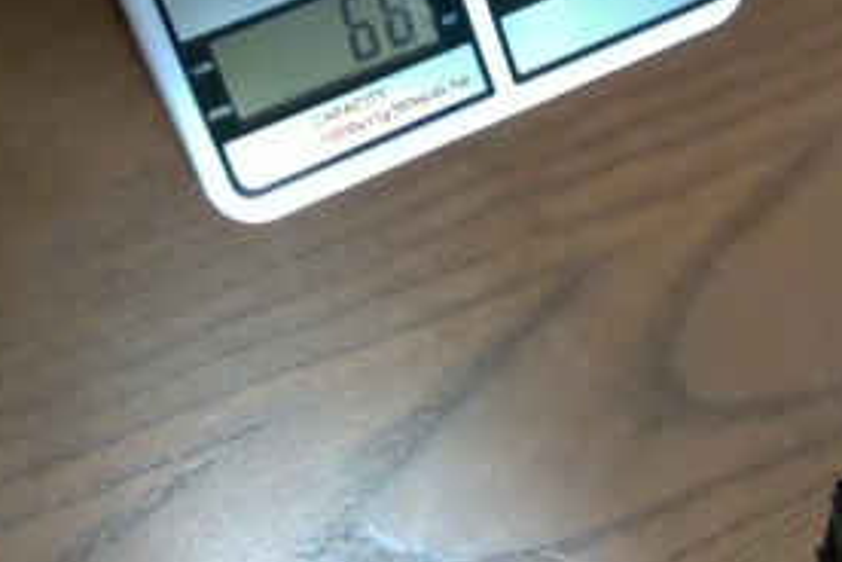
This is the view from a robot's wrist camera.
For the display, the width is 0.020 metres.
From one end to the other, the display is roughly 0.052 metres.
